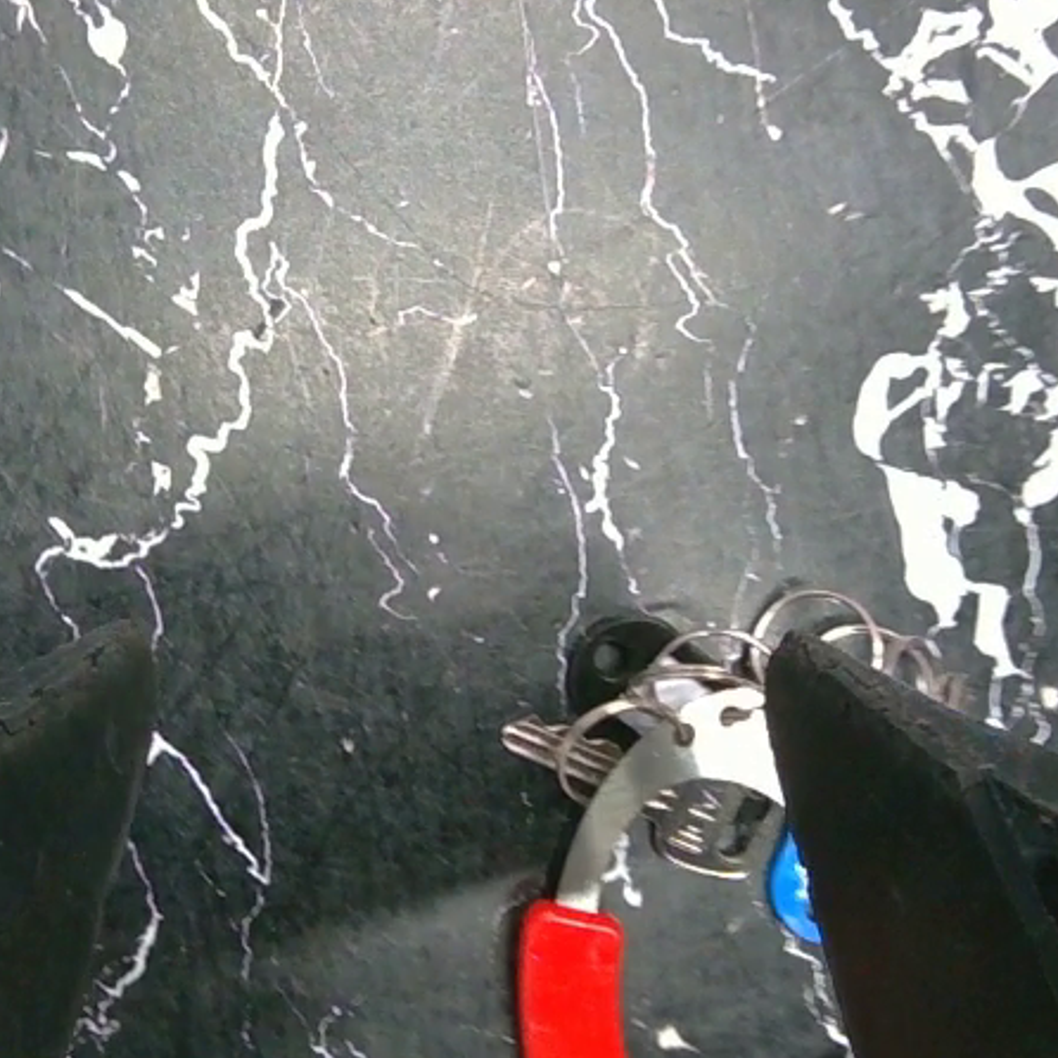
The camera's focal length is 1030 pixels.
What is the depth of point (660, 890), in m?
0.185
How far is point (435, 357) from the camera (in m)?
0.172
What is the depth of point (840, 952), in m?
0.119
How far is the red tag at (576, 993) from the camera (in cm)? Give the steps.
True size ≈ 1.8 cm
Edges: (520, 996), (620, 992)
Size in pixels = √((620 - 520)² + (996 - 992)²) = 100 px
Distance = focal length × true size / size in pixels = 1030 × 1.8 / 100 = 18.5 cm
